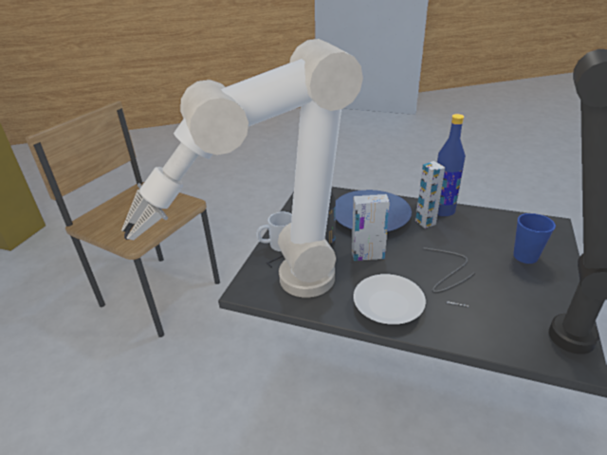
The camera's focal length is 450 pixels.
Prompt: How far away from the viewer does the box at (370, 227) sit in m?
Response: 1.15 meters

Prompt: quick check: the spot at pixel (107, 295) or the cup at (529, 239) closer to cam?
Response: the cup at (529, 239)

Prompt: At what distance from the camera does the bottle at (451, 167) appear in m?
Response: 1.27 meters

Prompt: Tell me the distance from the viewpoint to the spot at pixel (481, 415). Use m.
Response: 1.58 meters

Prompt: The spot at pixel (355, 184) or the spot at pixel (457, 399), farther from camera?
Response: the spot at pixel (355, 184)

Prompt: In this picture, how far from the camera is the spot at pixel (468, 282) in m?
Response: 1.12 meters

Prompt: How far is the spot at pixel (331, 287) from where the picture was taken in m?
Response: 1.13 meters

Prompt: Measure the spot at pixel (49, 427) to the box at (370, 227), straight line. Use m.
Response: 1.37 meters

